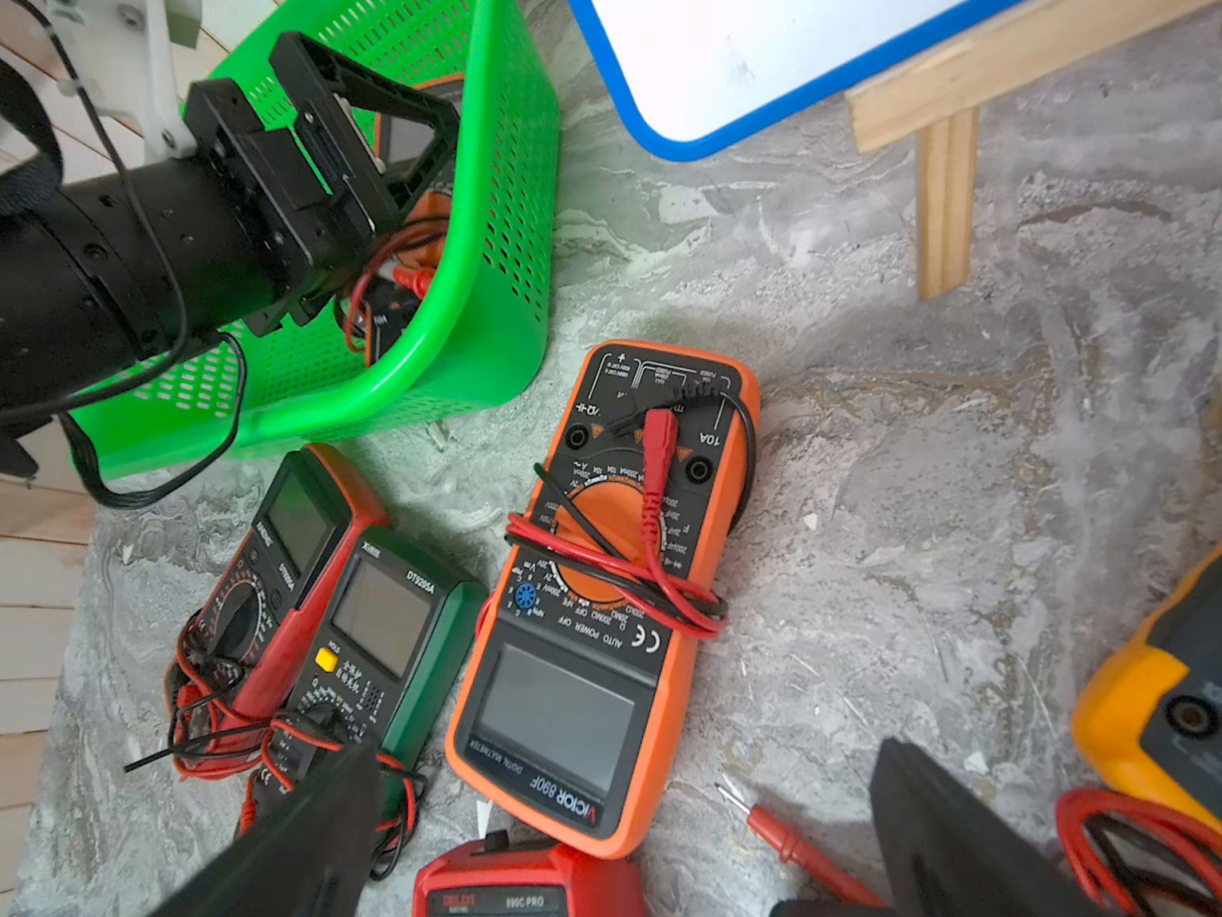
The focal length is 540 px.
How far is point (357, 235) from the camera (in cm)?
21.9
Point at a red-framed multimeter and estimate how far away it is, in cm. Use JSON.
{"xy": [573, 700], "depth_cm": 19.2}
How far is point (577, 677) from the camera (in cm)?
19.4
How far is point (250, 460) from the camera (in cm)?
43.9
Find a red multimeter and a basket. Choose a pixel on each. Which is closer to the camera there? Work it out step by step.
Red multimeter: pixel (504, 899), depth ≈ 18.6 cm
Basket: pixel (467, 353), depth ≈ 23.6 cm
Depths: 18.6 < 23.6
Closer: red multimeter
